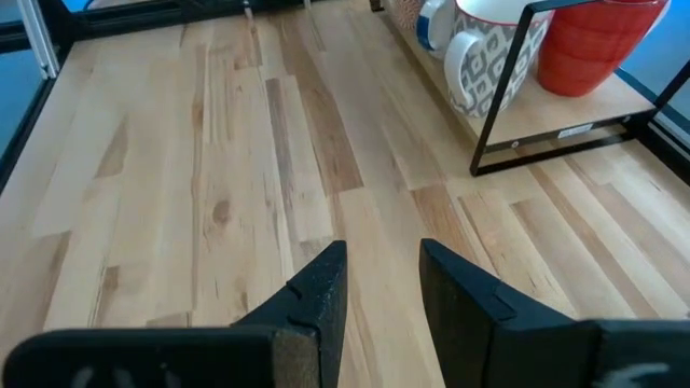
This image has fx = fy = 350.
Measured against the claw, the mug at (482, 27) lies right.
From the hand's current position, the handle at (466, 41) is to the right.
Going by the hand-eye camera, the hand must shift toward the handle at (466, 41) up.
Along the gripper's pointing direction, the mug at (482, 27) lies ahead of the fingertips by 222 mm.
